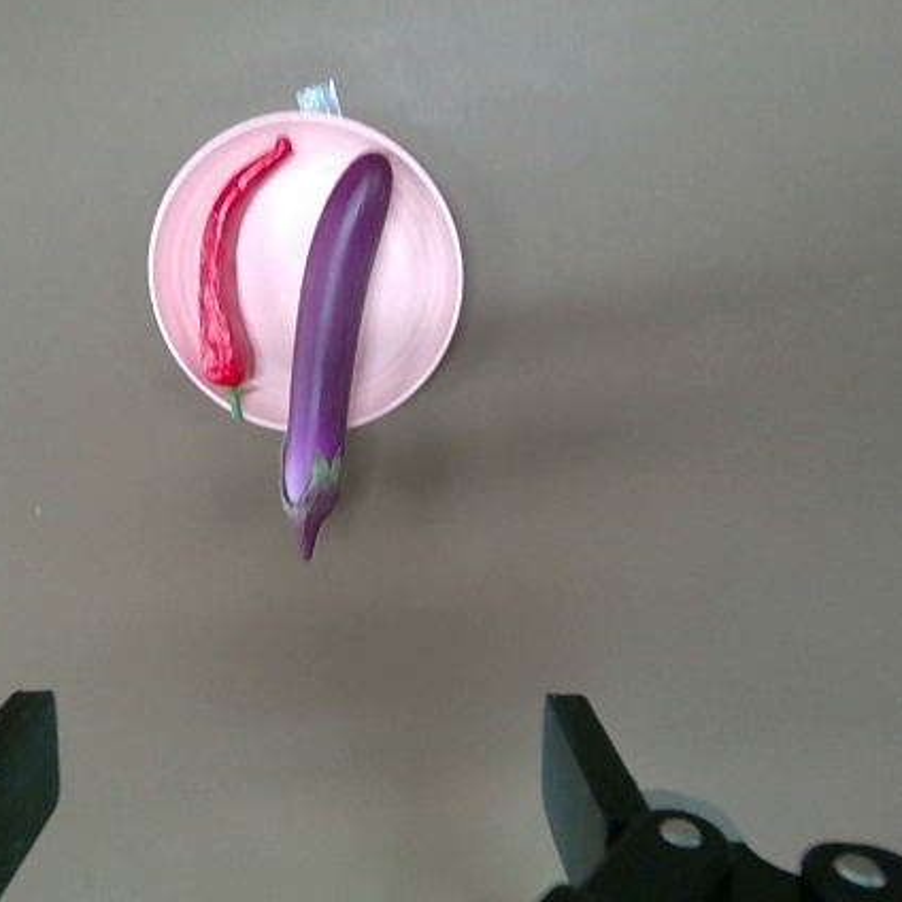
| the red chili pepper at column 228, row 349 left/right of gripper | Left |
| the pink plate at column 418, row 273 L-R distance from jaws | Right 49 millimetres |
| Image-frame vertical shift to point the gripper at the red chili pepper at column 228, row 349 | Up |
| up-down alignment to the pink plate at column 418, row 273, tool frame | Up 111 millimetres |
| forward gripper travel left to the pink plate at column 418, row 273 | 366 millimetres |
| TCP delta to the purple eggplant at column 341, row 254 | Right 1 millimetre; up 120 millimetres; forward 335 millimetres |
